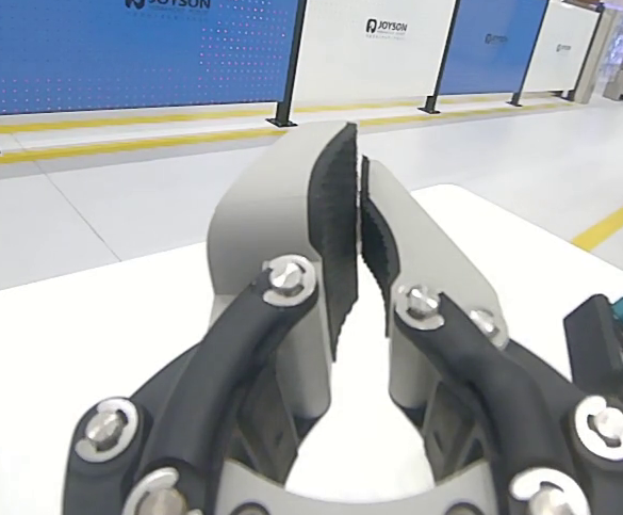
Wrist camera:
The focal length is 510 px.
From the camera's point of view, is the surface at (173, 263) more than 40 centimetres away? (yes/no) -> yes
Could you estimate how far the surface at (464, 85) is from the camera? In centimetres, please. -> approx. 387.0 centimetres
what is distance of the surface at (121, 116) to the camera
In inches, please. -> approx. 93.0 inches
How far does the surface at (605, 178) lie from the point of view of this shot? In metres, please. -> approx. 3.066 metres
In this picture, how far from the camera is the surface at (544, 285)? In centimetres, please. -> approx. 63.9 centimetres
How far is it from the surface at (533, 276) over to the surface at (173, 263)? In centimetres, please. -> approx. 44.5 centimetres
